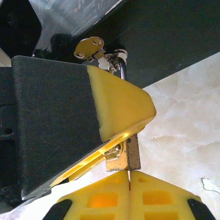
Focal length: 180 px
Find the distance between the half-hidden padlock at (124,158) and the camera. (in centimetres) 9
